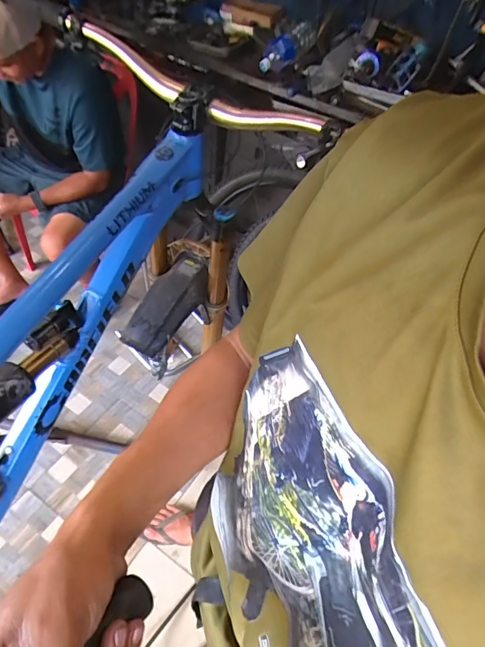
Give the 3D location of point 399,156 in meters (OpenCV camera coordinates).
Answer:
(0.088, -0.094, 0.245)

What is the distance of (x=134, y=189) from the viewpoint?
0.607m

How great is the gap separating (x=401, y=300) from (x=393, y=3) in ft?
4.988

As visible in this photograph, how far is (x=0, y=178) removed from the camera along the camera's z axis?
144.3 centimetres

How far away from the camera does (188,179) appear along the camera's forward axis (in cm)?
68.0

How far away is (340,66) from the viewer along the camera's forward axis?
49.95 inches

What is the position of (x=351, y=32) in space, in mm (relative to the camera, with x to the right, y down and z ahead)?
(342, -911, 1366)

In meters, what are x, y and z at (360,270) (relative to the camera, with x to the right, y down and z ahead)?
(0.067, -0.030, 0.248)

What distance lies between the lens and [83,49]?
0.702m

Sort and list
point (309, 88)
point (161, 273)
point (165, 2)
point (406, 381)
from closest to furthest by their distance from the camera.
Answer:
point (406, 381), point (161, 273), point (309, 88), point (165, 2)

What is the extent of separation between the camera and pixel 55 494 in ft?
4.431

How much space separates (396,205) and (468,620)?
0.197m

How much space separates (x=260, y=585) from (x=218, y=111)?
0.596 metres

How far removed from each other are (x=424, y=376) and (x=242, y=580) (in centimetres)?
26.9

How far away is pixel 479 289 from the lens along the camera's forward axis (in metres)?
0.186

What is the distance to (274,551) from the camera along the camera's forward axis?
32.9cm

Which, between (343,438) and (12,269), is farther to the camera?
(12,269)

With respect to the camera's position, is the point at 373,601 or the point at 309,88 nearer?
the point at 373,601

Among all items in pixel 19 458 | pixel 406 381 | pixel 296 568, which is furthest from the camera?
pixel 19 458

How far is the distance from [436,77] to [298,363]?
139.9 cm

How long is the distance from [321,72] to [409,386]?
4.222 ft

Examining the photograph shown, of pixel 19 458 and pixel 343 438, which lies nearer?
pixel 343 438

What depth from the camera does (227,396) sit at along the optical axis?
39.7cm
